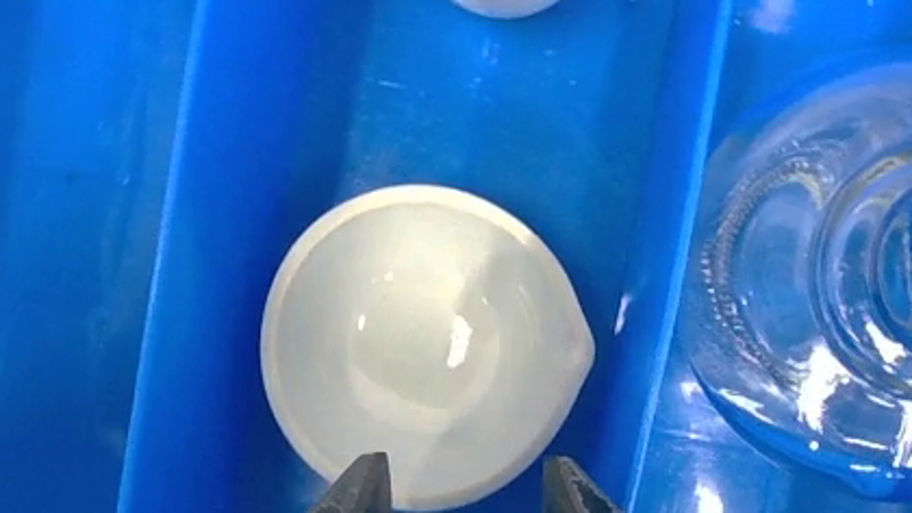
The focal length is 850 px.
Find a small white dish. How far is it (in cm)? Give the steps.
Pixel: (426, 340)
Opposite edges: (276, 274), (564, 418)
Apparent size = sqrt((564 - 276)^2 + (418 - 274)^2) = 322 px
Actual size ≈ 6.5 cm
Depth = focal length * actual size / apparent size = 850 * 6.5 / 322 = 17.2 cm
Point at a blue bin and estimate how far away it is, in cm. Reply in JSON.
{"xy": [94, 64], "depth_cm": 19.6}
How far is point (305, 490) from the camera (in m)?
0.19
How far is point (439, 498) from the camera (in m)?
0.17
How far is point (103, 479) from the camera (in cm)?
20.1
